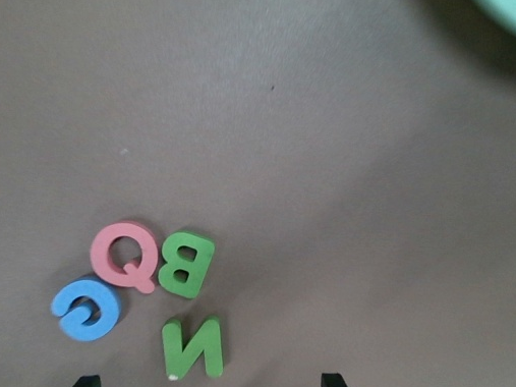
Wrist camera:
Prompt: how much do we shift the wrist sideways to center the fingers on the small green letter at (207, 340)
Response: left: 0.4 cm

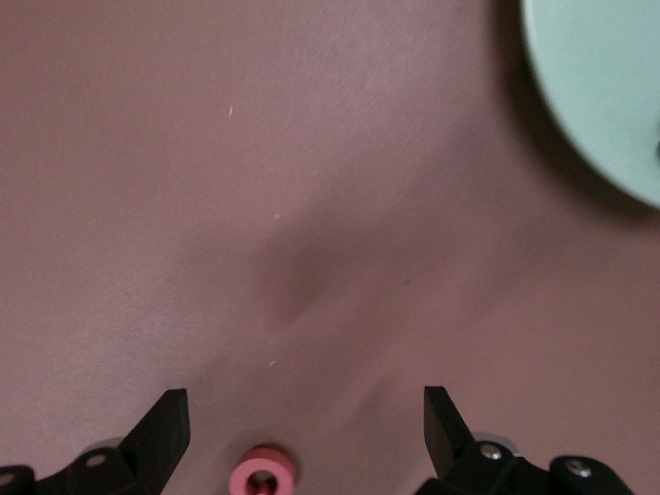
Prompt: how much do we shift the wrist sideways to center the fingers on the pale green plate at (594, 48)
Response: right: 13.0 cm

